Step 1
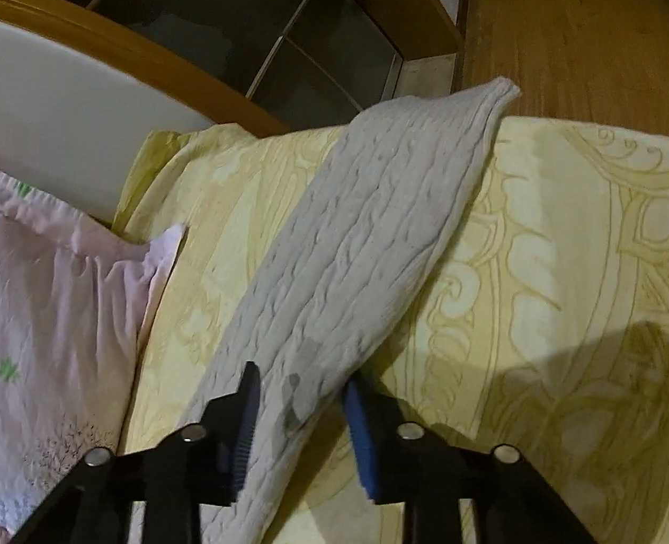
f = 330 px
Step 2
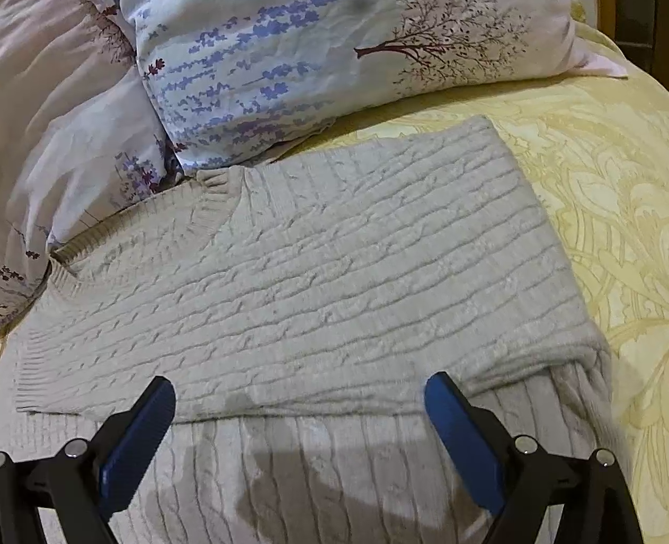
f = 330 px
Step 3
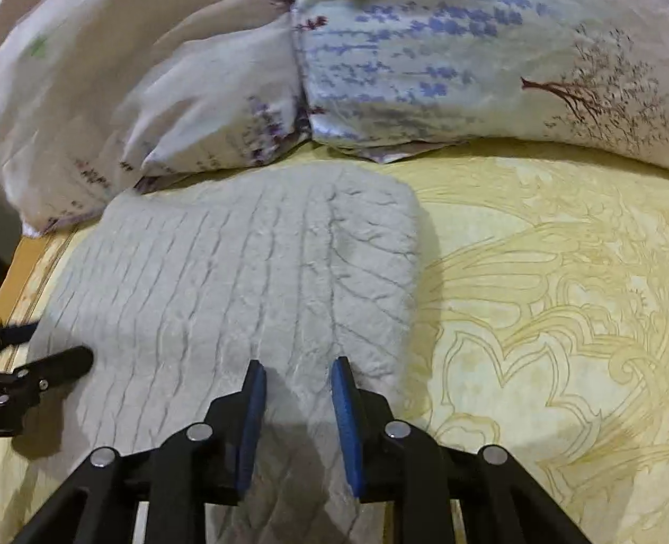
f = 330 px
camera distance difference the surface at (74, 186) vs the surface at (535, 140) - 2.9 inches
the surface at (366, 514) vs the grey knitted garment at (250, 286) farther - the grey knitted garment at (250, 286)
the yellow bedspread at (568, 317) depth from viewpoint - 5.1 inches
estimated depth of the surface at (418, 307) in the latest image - 6.2 inches
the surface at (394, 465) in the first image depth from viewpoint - 2.6 inches
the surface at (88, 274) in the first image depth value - 8.3 inches
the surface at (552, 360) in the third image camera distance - 4.8 inches
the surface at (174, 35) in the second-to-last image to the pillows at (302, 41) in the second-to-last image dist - 3.2 inches
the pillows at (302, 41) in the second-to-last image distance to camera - 6.3 inches
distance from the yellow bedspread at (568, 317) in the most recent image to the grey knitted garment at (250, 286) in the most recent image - 6.1 inches
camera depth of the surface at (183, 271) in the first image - 7.8 inches
